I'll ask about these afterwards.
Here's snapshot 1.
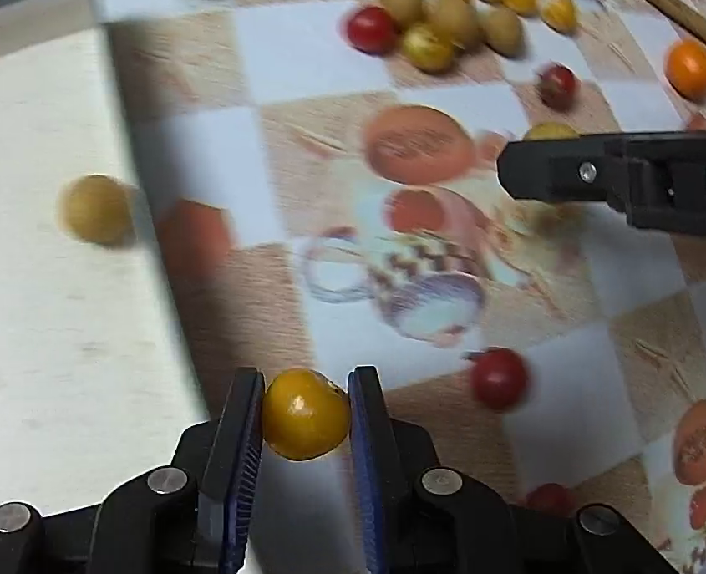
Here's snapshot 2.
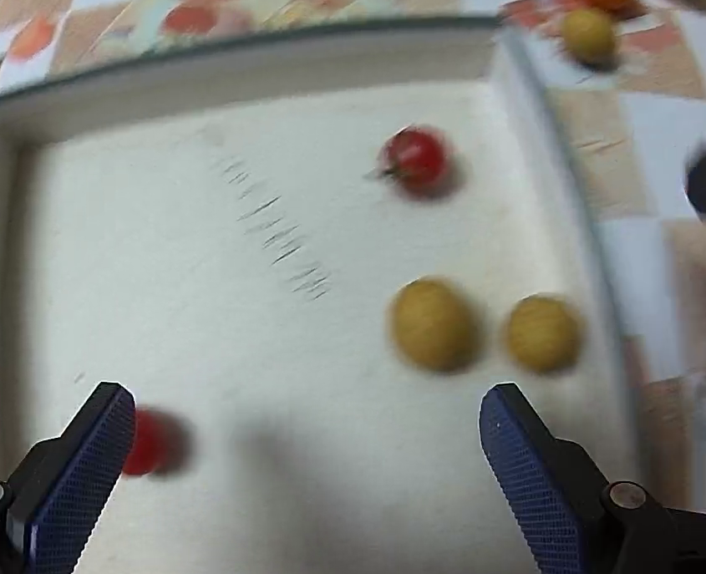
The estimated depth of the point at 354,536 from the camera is 15 cm.
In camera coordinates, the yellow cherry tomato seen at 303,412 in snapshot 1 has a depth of 11 cm.
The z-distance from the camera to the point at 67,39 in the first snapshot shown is 20 cm.
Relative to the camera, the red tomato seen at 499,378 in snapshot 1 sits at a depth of 19 cm.
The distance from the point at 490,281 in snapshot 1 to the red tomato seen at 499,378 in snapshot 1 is 4 cm.
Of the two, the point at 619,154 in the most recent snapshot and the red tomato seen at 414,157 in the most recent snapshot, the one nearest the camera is the red tomato seen at 414,157 in the most recent snapshot.
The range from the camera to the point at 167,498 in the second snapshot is 15 cm.
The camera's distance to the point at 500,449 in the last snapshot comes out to 10 cm.
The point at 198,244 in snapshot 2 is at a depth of 17 cm.
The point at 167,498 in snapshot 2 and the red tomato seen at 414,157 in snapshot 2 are 14 cm apart.
